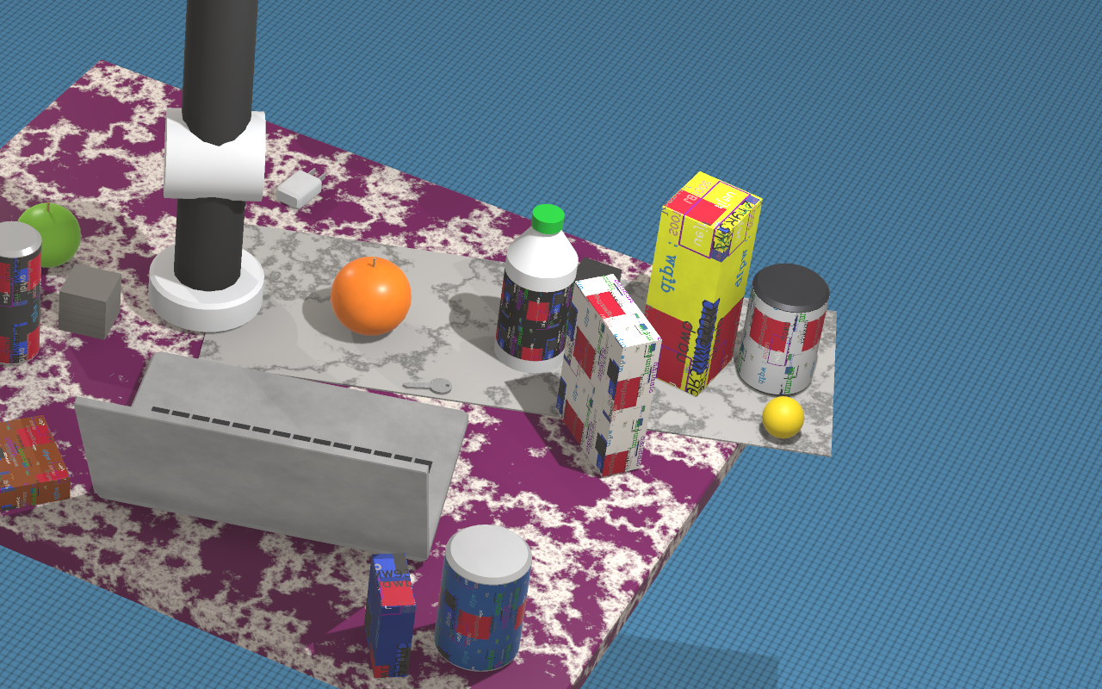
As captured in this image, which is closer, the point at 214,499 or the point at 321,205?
the point at 214,499

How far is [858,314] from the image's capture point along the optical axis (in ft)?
15.13

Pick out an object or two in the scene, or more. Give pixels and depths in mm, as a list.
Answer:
- block [89, 301]: 3060 mm
- ball [783, 417]: 3056 mm

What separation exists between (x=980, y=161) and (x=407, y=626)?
2393 mm

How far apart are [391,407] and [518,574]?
35.1 centimetres

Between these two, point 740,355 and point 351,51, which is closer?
point 740,355

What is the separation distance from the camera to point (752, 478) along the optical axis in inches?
169.59

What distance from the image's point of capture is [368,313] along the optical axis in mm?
3088

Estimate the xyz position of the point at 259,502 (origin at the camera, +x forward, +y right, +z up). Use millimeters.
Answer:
(2848, -255, -138)

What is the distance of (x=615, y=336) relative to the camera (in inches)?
115.13

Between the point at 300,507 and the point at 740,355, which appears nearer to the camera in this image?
the point at 300,507

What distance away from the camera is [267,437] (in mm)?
2729

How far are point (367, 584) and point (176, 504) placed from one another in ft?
0.61

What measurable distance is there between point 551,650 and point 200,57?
62.9 centimetres

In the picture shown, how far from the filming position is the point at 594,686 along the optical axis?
396.8 centimetres

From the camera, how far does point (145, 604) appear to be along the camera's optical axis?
112.04 inches

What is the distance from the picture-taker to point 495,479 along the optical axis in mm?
2993

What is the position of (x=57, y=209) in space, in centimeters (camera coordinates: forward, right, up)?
(313.9, -47.5, 13.0)
